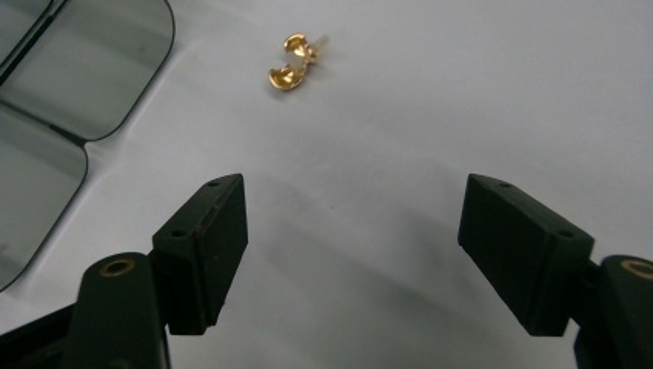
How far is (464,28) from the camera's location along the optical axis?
136 millimetres

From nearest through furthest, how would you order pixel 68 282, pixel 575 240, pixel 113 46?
pixel 575 240 → pixel 68 282 → pixel 113 46

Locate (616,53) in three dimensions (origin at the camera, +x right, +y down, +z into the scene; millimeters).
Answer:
(116, -52, 132)

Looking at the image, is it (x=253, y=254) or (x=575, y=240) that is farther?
(x=253, y=254)

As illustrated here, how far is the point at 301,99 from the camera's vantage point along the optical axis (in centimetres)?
13.0

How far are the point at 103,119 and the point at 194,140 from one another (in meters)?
0.038

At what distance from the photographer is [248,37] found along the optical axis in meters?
0.137

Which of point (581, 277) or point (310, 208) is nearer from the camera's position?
point (581, 277)

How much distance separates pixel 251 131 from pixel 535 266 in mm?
99

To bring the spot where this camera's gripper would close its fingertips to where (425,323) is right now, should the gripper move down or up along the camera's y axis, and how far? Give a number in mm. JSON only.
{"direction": "down", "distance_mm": 39}

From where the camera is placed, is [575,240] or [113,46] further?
[113,46]

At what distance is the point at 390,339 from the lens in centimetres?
10.8

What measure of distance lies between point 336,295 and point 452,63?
99 mm

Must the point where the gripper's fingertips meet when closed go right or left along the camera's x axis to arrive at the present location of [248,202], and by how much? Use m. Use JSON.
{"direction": "left", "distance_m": 0.036}

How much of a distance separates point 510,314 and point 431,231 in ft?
0.118

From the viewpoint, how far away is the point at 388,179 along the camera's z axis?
121 millimetres

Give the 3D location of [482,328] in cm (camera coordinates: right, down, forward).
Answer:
(5.1, 4.7, 10.8)

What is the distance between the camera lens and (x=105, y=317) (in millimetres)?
50

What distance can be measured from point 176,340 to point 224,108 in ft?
0.274

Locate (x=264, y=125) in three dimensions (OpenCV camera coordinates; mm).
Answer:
(-23, -22, 127)

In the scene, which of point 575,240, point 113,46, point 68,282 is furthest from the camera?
point 113,46

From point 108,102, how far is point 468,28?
14.7cm

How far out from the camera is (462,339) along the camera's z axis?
0.107 m

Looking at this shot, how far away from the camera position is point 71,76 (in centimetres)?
13.4

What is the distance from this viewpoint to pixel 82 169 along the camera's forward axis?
0.123 metres

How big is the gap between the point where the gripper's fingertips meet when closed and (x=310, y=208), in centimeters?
1.6

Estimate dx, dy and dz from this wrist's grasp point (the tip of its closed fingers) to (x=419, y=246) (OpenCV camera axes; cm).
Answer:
(2.3, 1.5, 0.2)
